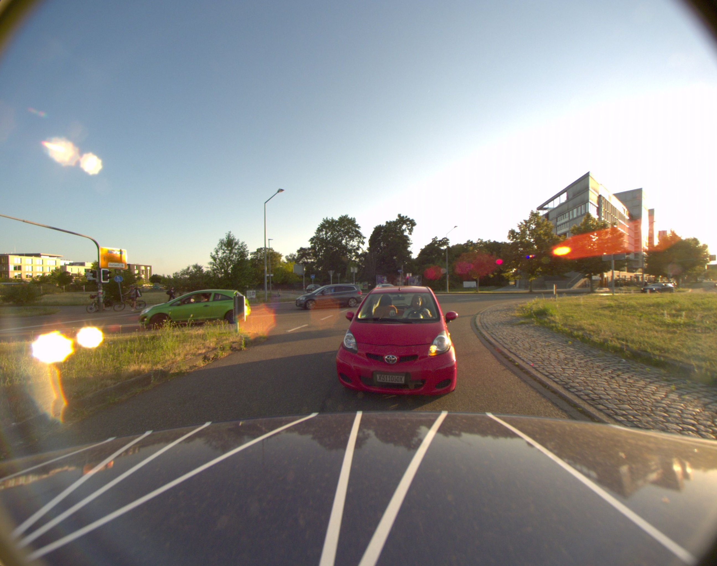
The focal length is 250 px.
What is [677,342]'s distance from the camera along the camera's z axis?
5144 millimetres

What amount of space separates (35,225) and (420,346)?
74.1ft

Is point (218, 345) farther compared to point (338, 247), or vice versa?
point (338, 247)

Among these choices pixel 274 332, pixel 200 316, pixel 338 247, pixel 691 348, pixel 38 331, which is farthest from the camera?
pixel 338 247

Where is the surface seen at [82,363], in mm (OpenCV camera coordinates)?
(-5414, 1520, 4916)

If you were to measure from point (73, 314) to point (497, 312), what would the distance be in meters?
27.5

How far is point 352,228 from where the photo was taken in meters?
64.4

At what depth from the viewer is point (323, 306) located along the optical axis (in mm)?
16208

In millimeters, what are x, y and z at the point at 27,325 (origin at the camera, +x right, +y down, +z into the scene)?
(-16566, 2002, 12555)

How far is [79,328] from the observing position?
11.2 m

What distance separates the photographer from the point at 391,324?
194 inches

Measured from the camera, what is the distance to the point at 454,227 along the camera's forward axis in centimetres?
3856

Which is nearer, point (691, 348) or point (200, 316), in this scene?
point (691, 348)

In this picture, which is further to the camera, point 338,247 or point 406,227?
point 338,247

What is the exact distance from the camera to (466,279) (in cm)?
7675

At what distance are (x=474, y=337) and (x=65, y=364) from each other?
934 cm

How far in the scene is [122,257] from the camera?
62.9 ft

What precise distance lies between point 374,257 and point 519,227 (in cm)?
2653

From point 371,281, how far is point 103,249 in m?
39.1

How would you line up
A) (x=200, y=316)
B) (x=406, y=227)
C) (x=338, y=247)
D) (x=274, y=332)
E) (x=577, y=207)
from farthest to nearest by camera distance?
(x=577, y=207), (x=338, y=247), (x=406, y=227), (x=200, y=316), (x=274, y=332)

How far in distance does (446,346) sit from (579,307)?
12.1m

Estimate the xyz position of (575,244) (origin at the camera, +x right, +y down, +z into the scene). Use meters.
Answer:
(33.97, -6.41, 39.61)

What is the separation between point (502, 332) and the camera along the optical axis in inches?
295
